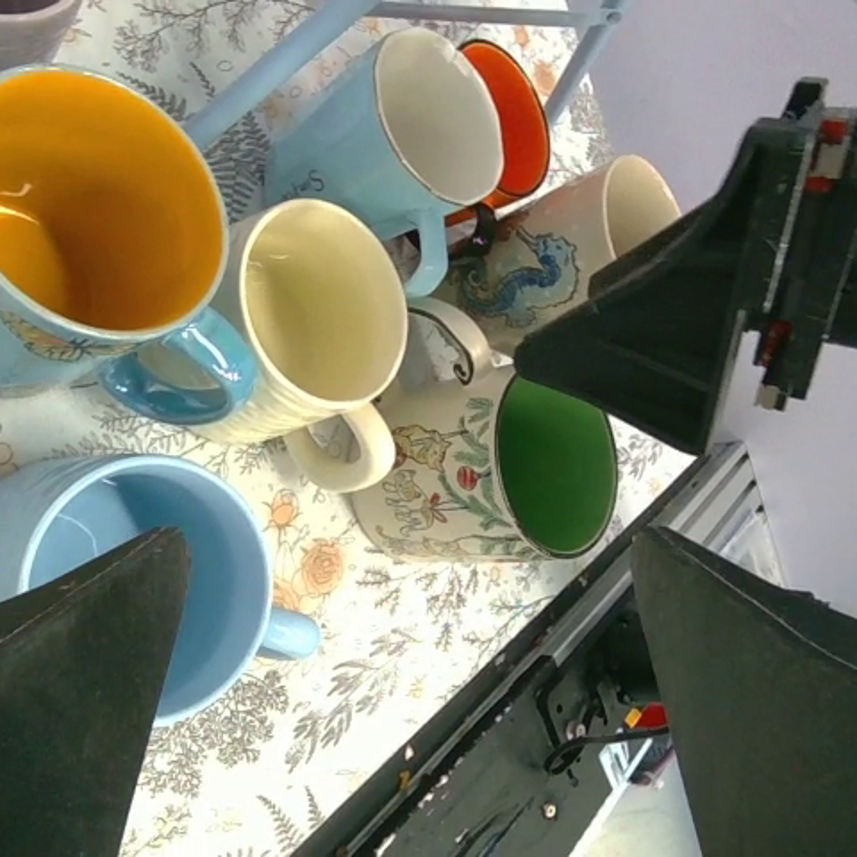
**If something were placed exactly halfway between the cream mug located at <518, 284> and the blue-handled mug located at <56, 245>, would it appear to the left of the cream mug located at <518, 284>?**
yes

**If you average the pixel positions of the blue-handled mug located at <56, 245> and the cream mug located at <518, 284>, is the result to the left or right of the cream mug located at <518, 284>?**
left

